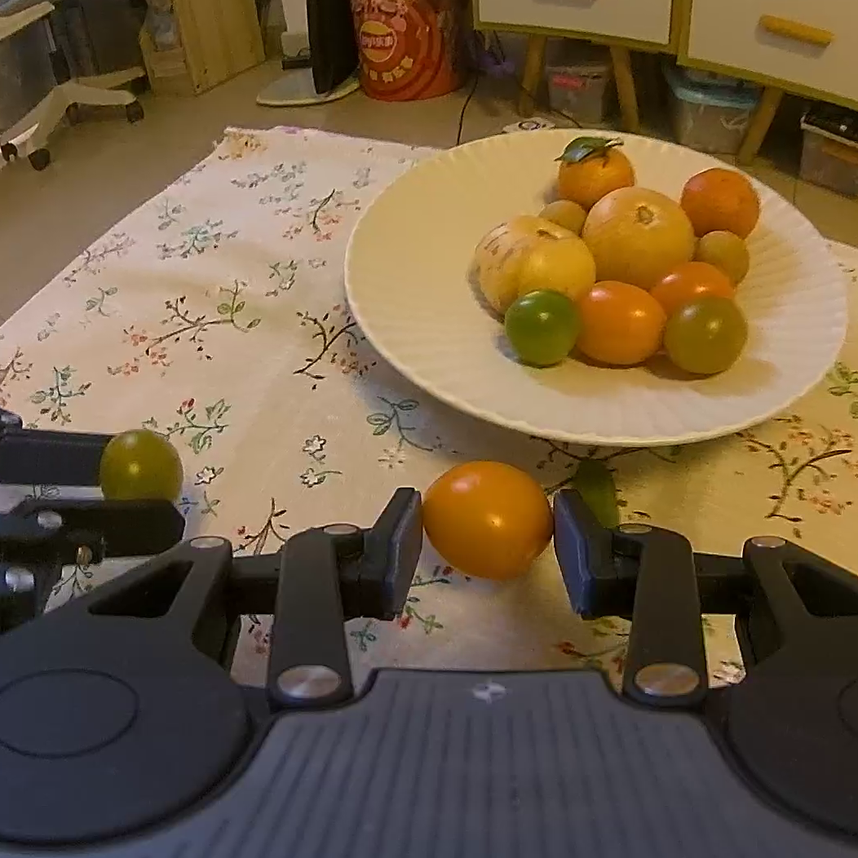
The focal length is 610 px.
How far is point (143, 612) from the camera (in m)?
0.070
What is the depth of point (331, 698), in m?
0.052
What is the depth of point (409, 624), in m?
0.178
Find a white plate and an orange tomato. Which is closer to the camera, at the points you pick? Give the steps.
White plate: at (411, 332), depth ≈ 21.9 cm
Orange tomato: at (488, 519), depth ≈ 14.4 cm
Comparison: 14.4 < 21.9
Answer: orange tomato
